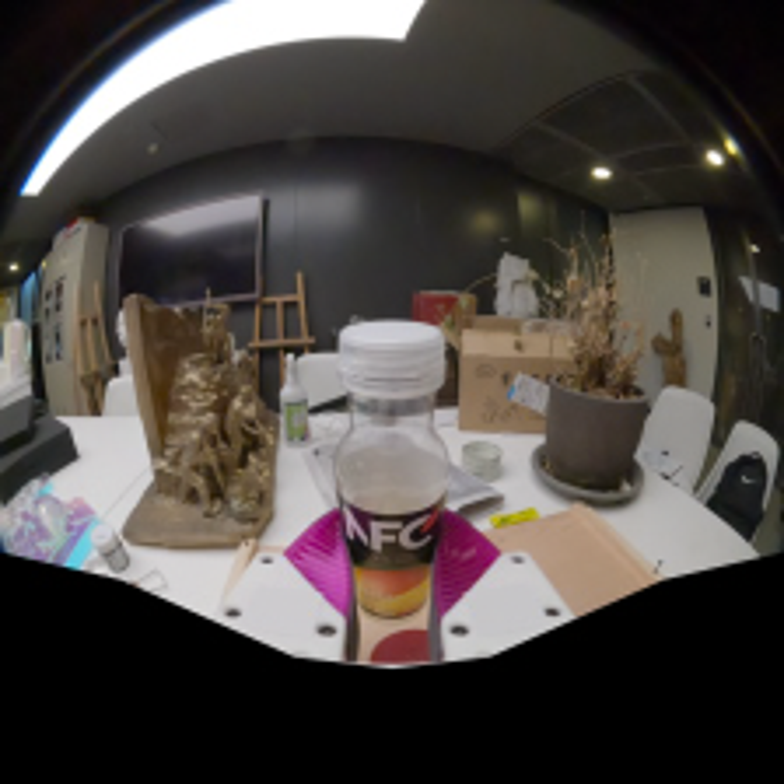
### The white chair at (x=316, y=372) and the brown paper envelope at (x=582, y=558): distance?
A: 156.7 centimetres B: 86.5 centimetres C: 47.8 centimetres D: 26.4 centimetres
A

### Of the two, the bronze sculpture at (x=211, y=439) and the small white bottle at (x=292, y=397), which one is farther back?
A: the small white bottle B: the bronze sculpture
A

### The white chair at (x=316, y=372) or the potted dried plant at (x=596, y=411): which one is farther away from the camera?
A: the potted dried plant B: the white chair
B

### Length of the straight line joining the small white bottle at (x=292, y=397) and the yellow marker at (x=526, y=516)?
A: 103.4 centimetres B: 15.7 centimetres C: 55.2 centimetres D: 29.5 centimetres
C

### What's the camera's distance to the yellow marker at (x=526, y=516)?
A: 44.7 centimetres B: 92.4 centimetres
A

